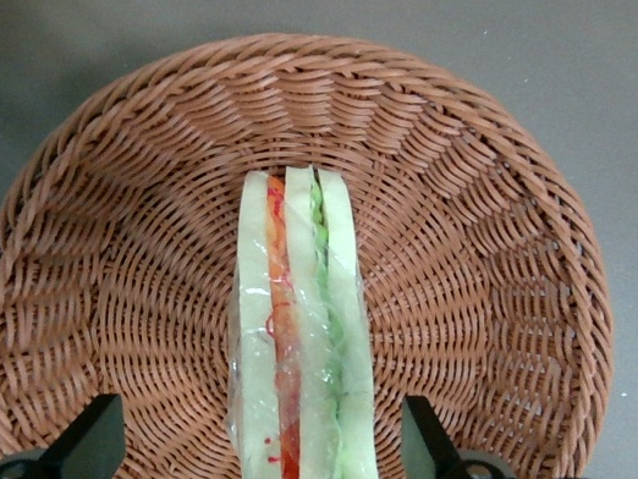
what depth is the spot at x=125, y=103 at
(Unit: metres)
about 0.194 m
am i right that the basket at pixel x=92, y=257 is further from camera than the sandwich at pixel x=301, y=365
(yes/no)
yes
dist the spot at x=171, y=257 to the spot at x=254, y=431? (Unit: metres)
about 0.116 m
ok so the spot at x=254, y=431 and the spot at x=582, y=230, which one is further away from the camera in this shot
the spot at x=582, y=230
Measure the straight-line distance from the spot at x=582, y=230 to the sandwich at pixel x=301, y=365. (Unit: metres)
about 0.137 m
